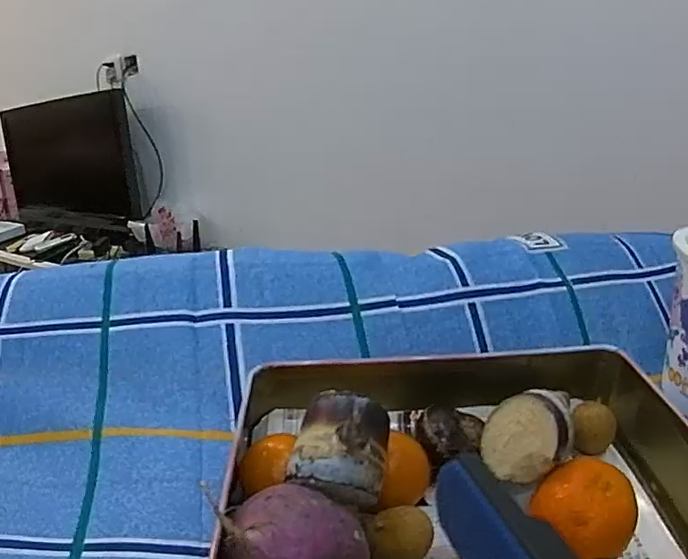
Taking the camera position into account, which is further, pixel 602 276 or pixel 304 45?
pixel 304 45

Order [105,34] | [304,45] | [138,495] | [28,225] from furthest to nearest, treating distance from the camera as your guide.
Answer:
1. [28,225]
2. [105,34]
3. [304,45]
4. [138,495]

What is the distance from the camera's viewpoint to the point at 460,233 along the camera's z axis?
1.342m

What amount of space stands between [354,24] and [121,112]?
79.6 cm

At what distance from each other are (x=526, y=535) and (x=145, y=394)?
25.3 centimetres

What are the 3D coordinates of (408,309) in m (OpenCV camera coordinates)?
(0.041, 0.018, 0.342)

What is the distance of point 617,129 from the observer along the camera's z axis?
1.075 m

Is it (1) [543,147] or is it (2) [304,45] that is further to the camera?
(2) [304,45]

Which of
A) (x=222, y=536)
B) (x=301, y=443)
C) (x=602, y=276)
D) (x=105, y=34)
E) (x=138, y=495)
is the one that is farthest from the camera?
(x=105, y=34)

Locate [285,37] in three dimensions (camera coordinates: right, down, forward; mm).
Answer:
(-131, -657, 1378)

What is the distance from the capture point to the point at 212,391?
0.976ft

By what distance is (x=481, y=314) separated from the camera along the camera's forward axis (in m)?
0.344

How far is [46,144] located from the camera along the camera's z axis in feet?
5.821

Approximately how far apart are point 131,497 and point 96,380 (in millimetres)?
92

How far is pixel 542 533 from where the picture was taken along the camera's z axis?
0.279ft

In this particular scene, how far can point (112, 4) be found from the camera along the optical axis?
160.7 centimetres

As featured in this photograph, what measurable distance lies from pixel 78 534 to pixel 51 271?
0.681 ft

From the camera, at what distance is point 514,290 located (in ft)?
1.165

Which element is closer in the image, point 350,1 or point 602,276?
point 602,276

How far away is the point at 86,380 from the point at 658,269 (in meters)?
0.420

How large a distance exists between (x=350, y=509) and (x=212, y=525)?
8.1 centimetres

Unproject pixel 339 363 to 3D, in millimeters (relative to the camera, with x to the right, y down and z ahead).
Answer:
(-1, 41, 266)

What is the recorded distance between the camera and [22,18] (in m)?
1.845
